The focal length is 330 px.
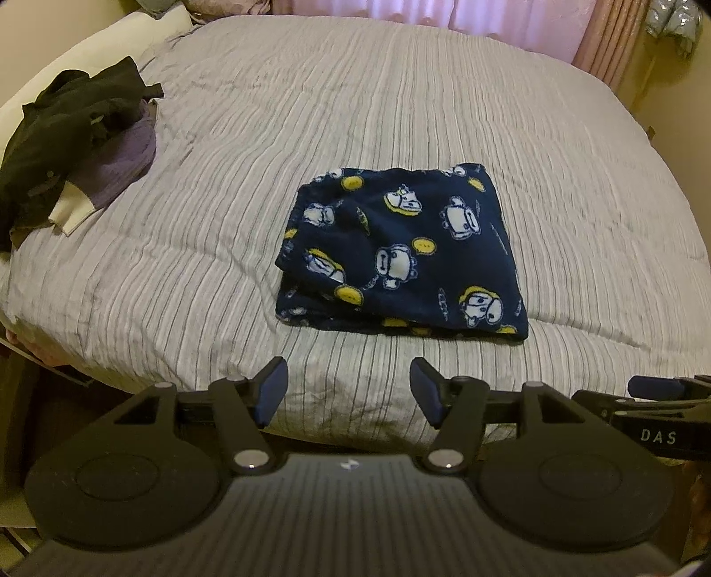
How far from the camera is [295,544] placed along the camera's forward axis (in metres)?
0.04

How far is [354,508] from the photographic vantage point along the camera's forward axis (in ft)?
0.17

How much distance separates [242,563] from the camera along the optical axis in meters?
0.04

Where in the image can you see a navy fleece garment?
[402,255]

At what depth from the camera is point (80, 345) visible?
42.8cm

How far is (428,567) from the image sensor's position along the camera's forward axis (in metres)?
0.04

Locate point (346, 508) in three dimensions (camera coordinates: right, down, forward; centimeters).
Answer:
(0.0, 3.6, 5.2)

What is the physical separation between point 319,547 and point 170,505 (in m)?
0.03

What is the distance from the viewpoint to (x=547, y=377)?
371 mm

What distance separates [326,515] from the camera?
0.165ft

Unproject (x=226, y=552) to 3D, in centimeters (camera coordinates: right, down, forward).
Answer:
(-1.9, 3.9, 4.0)

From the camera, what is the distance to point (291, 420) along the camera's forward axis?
1.300 ft

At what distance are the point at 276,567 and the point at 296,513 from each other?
0.040 feet

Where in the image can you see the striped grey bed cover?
(310, 111)
